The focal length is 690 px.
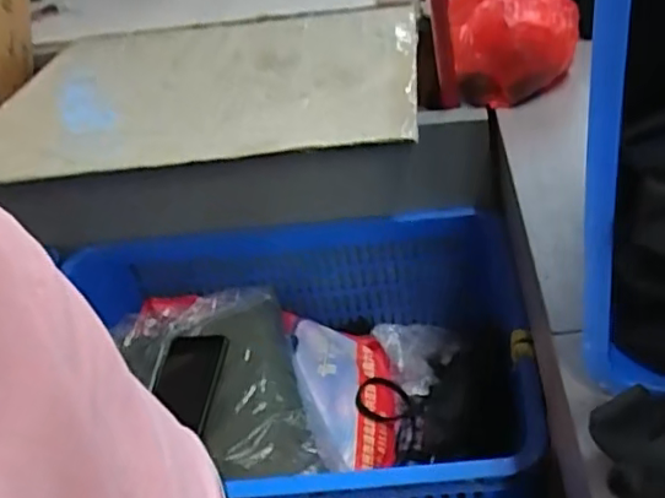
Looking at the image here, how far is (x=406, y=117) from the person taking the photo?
32.77 inches

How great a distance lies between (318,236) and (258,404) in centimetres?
23.9

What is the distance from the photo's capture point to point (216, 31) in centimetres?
113.9

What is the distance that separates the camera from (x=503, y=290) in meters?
0.929

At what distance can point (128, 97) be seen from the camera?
3.440ft

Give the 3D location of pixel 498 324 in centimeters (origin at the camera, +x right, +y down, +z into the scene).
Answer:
(23.5, 10.7, 96.2)

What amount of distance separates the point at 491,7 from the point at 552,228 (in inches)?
12.25

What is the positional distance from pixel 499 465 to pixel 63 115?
0.832 m

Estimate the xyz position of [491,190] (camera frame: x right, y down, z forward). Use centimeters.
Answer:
(20.2, -7.4, 85.8)

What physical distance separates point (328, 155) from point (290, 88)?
0.480ft

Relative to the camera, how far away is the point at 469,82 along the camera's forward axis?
81.8 centimetres

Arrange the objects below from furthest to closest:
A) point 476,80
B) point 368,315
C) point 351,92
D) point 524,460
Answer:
point 368,315, point 351,92, point 476,80, point 524,460

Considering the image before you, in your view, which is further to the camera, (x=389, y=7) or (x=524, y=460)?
(x=389, y=7)

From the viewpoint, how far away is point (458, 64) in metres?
0.845

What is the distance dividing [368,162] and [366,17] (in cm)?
35.3

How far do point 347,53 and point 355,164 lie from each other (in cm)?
25.6

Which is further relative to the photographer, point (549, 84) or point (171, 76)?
point (171, 76)

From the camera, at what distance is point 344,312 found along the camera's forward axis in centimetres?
101.8

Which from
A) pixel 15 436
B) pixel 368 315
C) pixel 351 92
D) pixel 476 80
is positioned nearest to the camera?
pixel 15 436

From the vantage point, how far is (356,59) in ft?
3.286

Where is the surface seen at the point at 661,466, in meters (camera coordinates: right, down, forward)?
(0.183, 0.122, 0.369)

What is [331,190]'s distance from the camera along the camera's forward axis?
2.972ft

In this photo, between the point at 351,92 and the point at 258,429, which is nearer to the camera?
the point at 258,429
